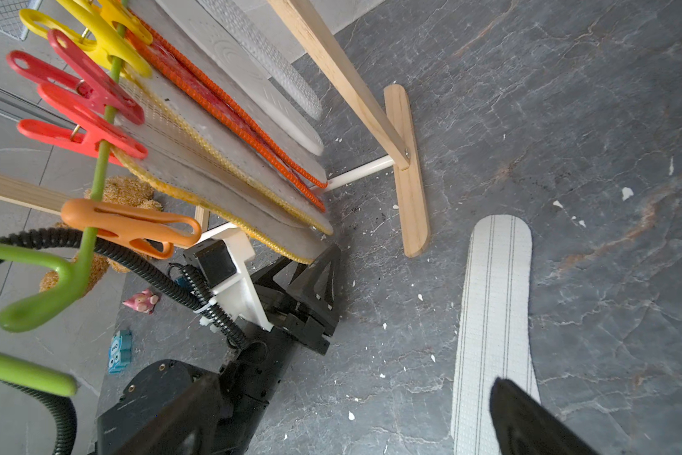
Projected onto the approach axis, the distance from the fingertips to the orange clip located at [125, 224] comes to 64 mm.
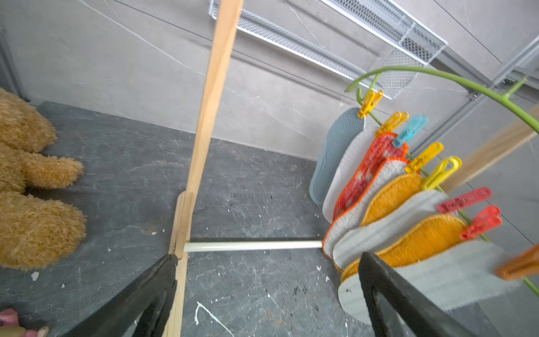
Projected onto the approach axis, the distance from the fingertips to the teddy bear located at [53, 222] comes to 97 mm.
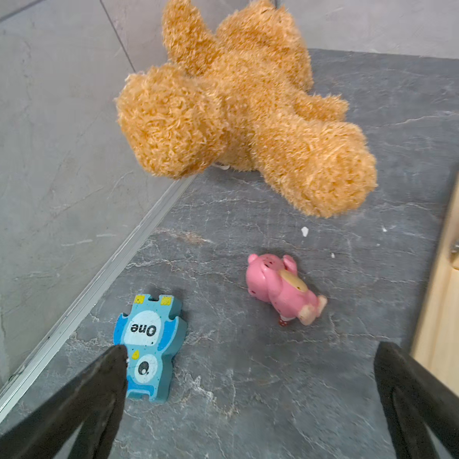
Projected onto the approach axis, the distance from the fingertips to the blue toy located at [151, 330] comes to 82 mm.
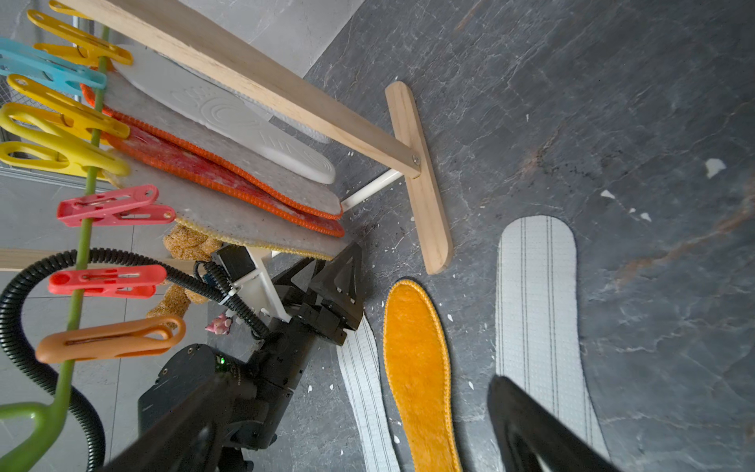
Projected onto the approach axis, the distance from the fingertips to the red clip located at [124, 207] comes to 89 mm.
